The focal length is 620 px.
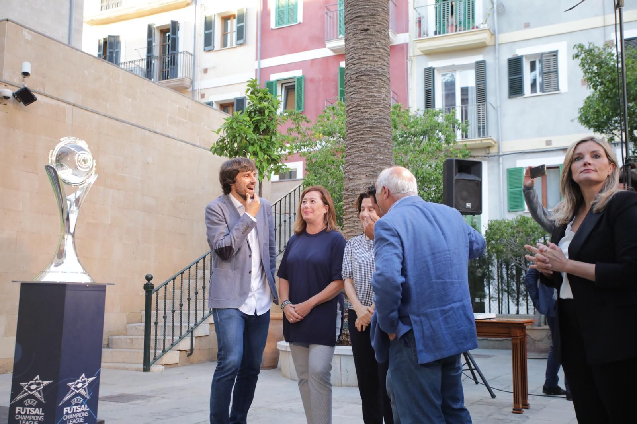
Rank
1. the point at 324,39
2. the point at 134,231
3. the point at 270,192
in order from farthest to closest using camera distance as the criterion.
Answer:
the point at 324,39 → the point at 270,192 → the point at 134,231

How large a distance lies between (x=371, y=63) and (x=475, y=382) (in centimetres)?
439

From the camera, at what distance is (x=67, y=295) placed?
383 centimetres

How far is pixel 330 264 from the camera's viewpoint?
4.39 meters

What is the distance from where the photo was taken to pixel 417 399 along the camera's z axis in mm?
3031

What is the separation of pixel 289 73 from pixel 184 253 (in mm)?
11914

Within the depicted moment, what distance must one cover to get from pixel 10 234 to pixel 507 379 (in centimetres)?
711

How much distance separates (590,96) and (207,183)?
868cm

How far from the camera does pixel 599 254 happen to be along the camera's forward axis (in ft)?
9.57

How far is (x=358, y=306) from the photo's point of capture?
4.17m

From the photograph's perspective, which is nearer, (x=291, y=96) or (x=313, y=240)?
(x=313, y=240)

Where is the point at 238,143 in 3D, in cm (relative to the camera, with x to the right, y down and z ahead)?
(-139, -120, 1087)

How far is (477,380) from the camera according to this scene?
7.58 m

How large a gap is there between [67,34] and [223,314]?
446 inches

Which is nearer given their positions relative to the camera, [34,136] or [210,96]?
[34,136]

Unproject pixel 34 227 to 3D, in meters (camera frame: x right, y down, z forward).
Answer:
(-4.13, 0.23, 9.07)

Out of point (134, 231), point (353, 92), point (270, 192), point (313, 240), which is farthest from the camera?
point (270, 192)

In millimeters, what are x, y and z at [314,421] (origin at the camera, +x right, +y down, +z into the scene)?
(-28, 1380, 4102)

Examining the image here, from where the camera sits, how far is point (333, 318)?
4273mm

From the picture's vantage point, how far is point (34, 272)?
29.8 ft

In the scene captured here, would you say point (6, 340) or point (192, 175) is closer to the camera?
point (6, 340)

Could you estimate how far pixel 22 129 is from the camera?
29.7 feet

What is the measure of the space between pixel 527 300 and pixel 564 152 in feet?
20.1
